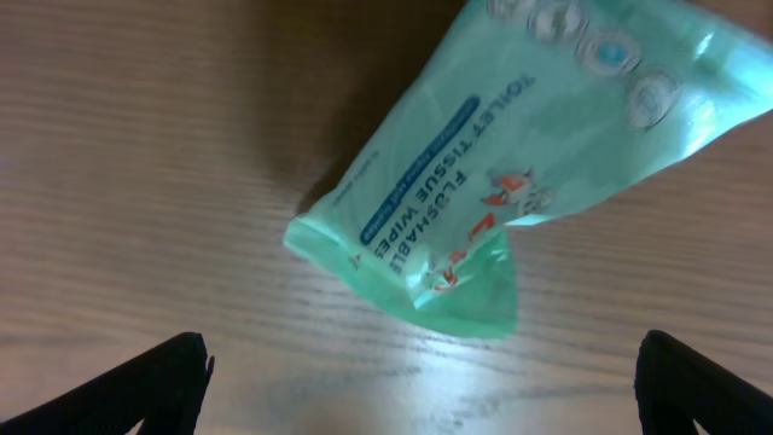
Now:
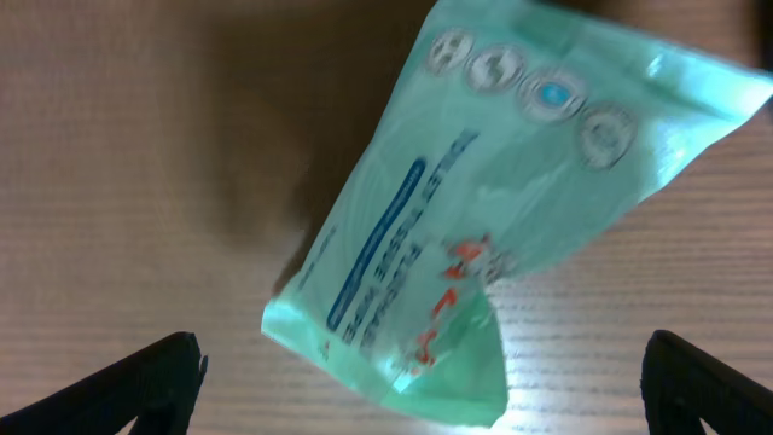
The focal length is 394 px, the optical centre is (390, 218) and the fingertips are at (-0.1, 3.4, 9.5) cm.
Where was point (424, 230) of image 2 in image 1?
[470, 160]
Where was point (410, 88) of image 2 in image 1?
[471, 29]
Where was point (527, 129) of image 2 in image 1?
[582, 81]
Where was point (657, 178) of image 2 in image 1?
[684, 148]
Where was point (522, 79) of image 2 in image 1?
[583, 34]
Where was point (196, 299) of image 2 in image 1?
[220, 208]
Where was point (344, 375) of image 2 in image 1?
[364, 289]
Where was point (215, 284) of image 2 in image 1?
[241, 196]
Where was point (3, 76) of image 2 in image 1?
out of view
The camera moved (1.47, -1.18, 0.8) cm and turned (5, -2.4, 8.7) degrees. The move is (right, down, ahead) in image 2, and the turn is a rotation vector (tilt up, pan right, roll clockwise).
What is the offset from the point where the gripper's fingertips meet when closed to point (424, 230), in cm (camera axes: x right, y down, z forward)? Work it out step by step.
Match in image 1: (470, 160)
Lens distortion: small
Without the rotation = (470, 160) rotated by (-5, 2.4, -8.7) degrees = (479, 182)
Shift in x = 479 − 424 = 55 px
Pixels from centre = 479 − 390 = 89 px
Depth = (focal length × move right − pixels from centre × move ahead) ÷ shift = (394 × 1.47 − 89 × 0.8) ÷ 55 = (579.18 − 71.2) ÷ 55 = 507.98 ÷ 55 = 9.2 cm
Right of the camera = (x − centre x) × depth ÷ focal length = (424 − 390) × 9.2 ÷ 394 = 0.8 cm
Down from the camera = (y − centre y) × depth ÷ focal length = (230 − 218) × 9.2 ÷ 394 = 0.3 cm
Offset = (right, down, depth) − fingertips = (0.8, 0.3, 9.2) − (-0.1, 3.4, 9.5) = (0.9, -3.1, -0.3) cm
Between the fingers? no
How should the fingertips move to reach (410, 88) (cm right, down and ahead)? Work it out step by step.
Match in image 1: (471, 29)
Lens distortion: small
Without the rotation = (471, 29) rotated by (-5, 2.4, -8.7) degrees = (459, 57)
Shift in x = 459 − 410 = 49 px
Pixels from centre = 459 − 390 = 69 px
Depth = (focal length × move right − pixels from centre × move ahead) ÷ shift = (394 × 1.47 − 69 × 0.8) ÷ 49 = (579.18 − 55.2) ÷ 49 = 523.98 ÷ 49 = 10.7 cm
Right of the camera = (x − centre x) × depth ÷ focal length = (410 − 390) × 10.7 ÷ 394 = 0.5 cm
Down from the camera = (y − centre y) × depth ÷ focal length = (88 − 218) × 10.7 ÷ 394 = -3.5 cm
Offset = (right, down, depth) − fingertips = (0.5, -3.5, 10.7) − (-0.1, 3.4, 9.5) = (0.6, -6.9, 1.2) cm
Between the fingers? no
